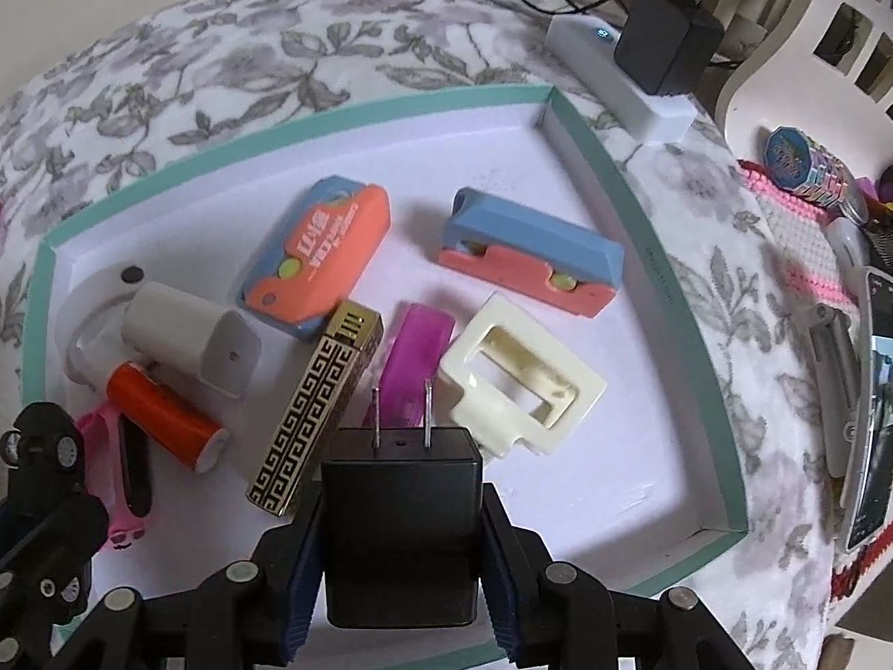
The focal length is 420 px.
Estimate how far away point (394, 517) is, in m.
0.096
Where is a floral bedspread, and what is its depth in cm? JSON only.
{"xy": [253, 55], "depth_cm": 22.5}
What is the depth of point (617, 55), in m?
0.173
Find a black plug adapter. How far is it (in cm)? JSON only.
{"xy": [401, 497], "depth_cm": 9.5}
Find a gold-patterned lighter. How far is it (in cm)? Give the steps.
Location: (340, 358)
Endpoints: (263, 508), (367, 307)
Size in pixels = √((367 − 263)² + (508 − 307)²) = 226 px
True size ≈ 8.0 cm
Distance = focal length × true size ÷ size in pixels = 420 × 8.0 ÷ 226 = 14.9 cm
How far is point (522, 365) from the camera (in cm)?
15.0
